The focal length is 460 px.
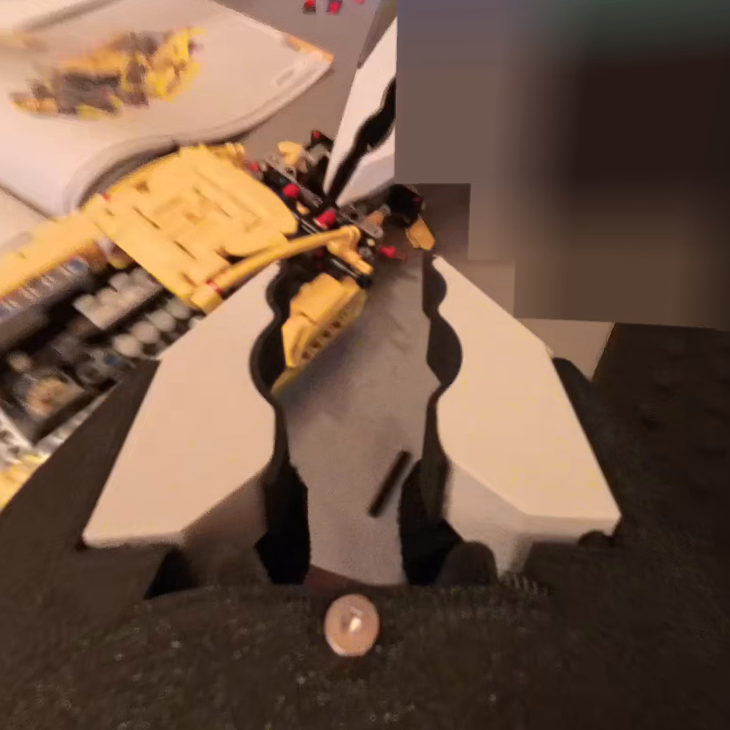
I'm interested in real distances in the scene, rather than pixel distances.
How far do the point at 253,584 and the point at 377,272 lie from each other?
21.8 cm

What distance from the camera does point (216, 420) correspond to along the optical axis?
81 mm

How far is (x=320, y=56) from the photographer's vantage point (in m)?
0.350

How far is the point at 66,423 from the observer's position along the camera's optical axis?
0.596 feet

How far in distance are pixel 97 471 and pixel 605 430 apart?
82mm

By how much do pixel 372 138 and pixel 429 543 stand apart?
0.193 metres

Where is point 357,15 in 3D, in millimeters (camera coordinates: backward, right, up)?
(-388, -7, 328)

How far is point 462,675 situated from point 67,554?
5.1 centimetres

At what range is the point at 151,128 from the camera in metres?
0.257

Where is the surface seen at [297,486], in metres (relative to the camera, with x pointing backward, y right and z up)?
(-0.203, -0.029, -0.049)

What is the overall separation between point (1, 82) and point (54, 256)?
15.5 cm

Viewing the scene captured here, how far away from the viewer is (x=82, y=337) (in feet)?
0.606

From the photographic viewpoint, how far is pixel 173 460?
0.244ft

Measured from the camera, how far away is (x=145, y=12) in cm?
34.7

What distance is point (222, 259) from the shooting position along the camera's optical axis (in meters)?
0.175

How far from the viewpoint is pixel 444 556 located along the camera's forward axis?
0.649 feet

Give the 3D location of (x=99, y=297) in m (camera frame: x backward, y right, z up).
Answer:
(-0.190, -0.112, 0.030)

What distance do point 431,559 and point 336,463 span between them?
0.055 meters
